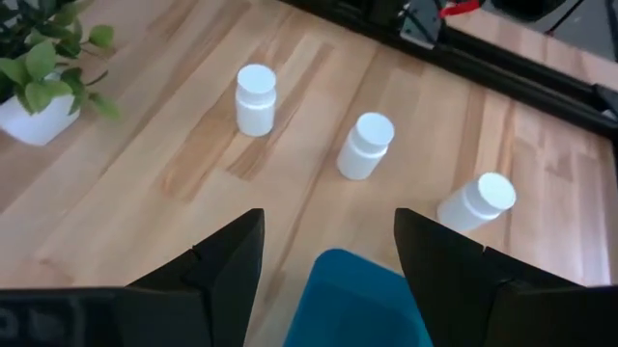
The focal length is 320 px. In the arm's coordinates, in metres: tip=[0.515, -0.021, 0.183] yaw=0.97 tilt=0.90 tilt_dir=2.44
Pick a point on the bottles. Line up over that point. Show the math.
Bottles: at (256, 99)
Going straight down, the gripper lands at: (292, 303)
Error right in the picture: about -0.043 m
Error up in the picture: about 0.167 m
Picture right, in the arm's axes = (cos(yaw), sin(yaw)) = (cos(0.97), sin(0.97)) = (0.565, 0.825)
Picture up, in the arm's axes = (-sin(yaw), cos(yaw)) = (-0.825, 0.565)
Move = error right * picture right + error up * picture up = -0.043 * (0.565, 0.825) + 0.167 * (-0.825, 0.565) = (-0.162, 0.059) m
New position = tip + move = (0.515, -0.021) + (-0.162, 0.059) = (0.353, 0.038) m
Length of the move = sqrt((-0.162)^2 + 0.059^2) = 0.172 m
Already lined up (within 0.02 m)? 0.172 >= 0.02, so no
